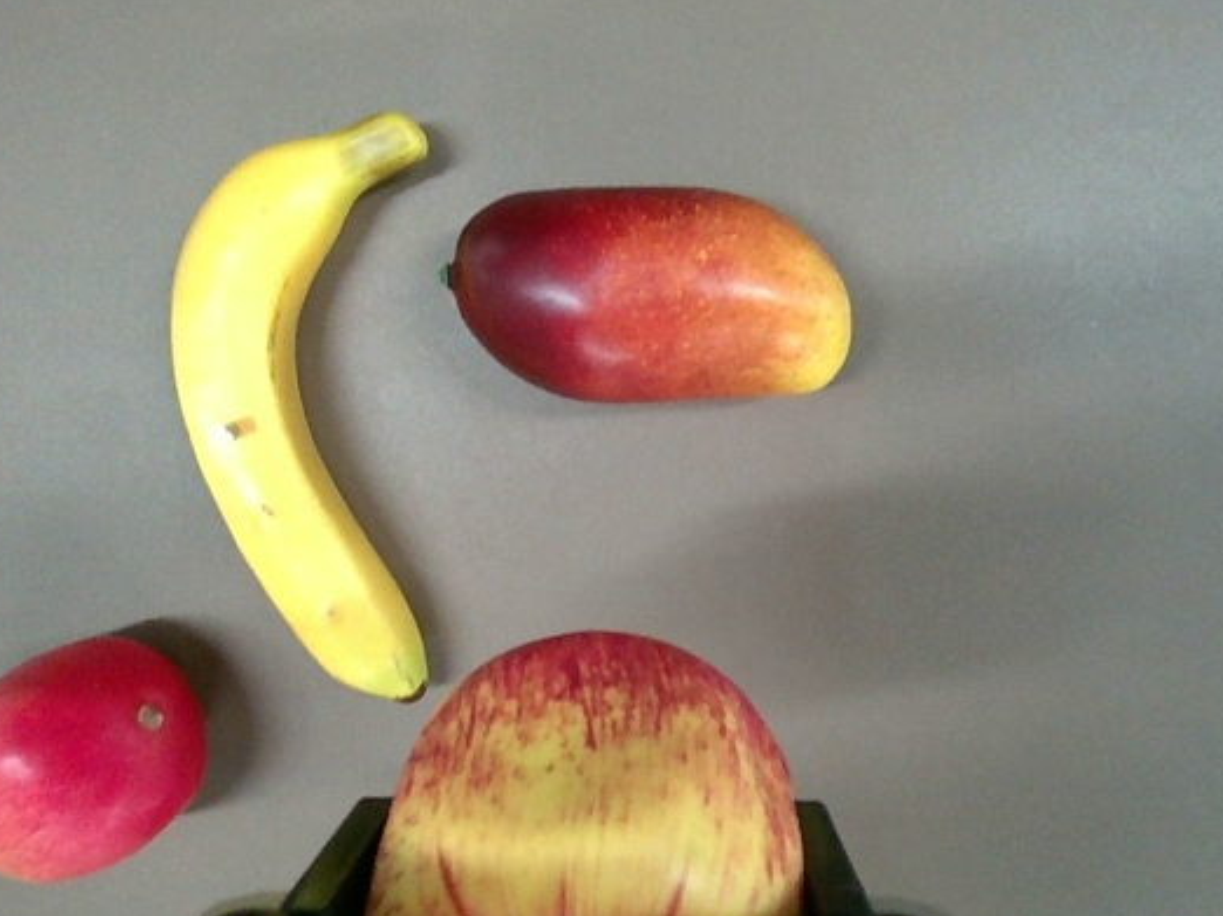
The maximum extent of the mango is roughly 11.7 cm.
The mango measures 6.1 cm across.
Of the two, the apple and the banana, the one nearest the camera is the apple.
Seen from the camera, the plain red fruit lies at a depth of 27.6 cm.
